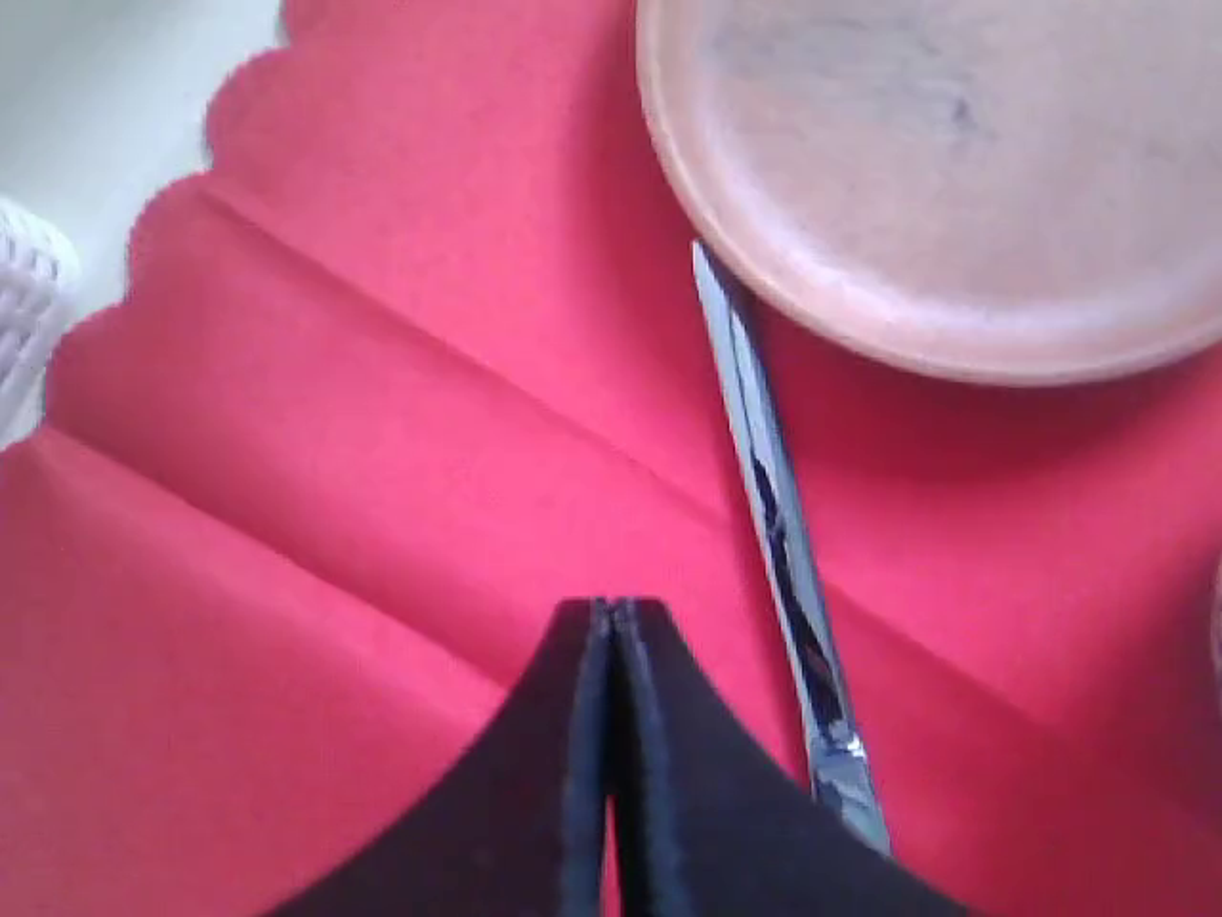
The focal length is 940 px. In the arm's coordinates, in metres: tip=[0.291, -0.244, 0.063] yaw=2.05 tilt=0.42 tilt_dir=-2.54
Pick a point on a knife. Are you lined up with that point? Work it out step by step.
Knife: at (842, 784)
Going straight down, the gripper lands at: (634, 591)
Error right in the image ≈ 0.042 m
Error up in the image ≈ -0.036 m
Image right, in the arm's axes = (cos(yaw), sin(yaw)) = (cos(2.05), sin(2.05)) = (-0.461, 0.887)
Image up, in the arm's axes = (-sin(yaw), cos(yaw)) = (-0.887, -0.461)
Move = error right × image right + error up × image up = 0.042 × (-0.461, 0.887) + (-0.036) × (-0.887, -0.461) = (0.013, 0.054) m
Target = tip + move = (0.291, -0.244) + (0.013, 0.054) = (0.304, -0.190) m
Length of the move = √(0.013² + 0.054²) = 0.056 m
Lined up (within 0.02 m)? 0.056 ≥ 0.02, so no
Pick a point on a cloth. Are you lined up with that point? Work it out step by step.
Cloth: at (392, 405)
Going straight down, the gripper lands at: (634, 591)
Error right in the image ≈ -0.053 m
Error up in the image ≈ 0.039 m
Image right, in the arm's axes = (cos(yaw), sin(yaw)) = (cos(2.05), sin(2.05)) = (-0.461, 0.887)
Image up, in the arm's axes = (-sin(yaw), cos(yaw)) = (-0.887, -0.461)
Move = error right × image right + error up × image up = -0.053 × (-0.461, 0.887) + 0.039 × (-0.887, -0.461) = (-0.010, -0.065) m
Target = tip + move = (0.291, -0.244) + (-0.010, -0.065) = (0.281, -0.309) m
Length of the move = √((-0.010)² + (-0.065)²) = 0.066 m
Lined up (within 0.02 m)? 0.066 ≥ 0.02, so no
